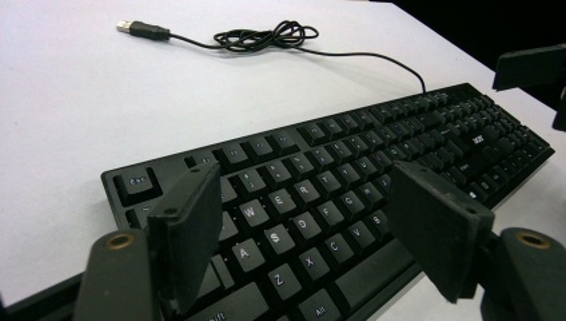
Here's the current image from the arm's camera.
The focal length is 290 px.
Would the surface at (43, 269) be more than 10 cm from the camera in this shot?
Yep.
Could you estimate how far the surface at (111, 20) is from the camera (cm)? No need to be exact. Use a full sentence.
Along the camera's viewing axis, the surface at (111, 20) is 27 cm out.
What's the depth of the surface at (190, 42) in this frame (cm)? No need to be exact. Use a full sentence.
From the viewpoint of this photo, the surface at (190, 42) is 27 cm away.
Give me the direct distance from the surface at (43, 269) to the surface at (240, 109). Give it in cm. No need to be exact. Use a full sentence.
Taking depth into account, the surface at (43, 269) and the surface at (240, 109) are 16 cm apart.
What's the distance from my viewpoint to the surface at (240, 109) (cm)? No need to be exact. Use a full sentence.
The range from the camera to the surface at (240, 109) is 24 cm.
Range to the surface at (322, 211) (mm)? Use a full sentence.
The z-distance from the camera to the surface at (322, 211) is 167 mm.
